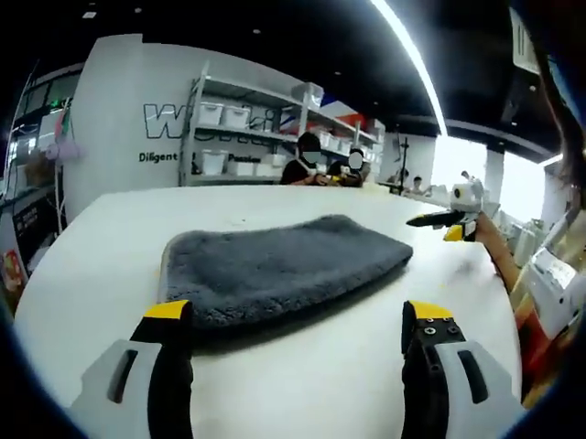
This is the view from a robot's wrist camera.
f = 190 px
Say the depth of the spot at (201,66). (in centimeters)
179.6 cm
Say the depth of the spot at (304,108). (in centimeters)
245.0 cm
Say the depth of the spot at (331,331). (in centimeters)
16.3 cm
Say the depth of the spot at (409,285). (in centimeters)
24.7 cm
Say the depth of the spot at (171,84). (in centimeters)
163.4 cm
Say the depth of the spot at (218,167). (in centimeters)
211.0 cm
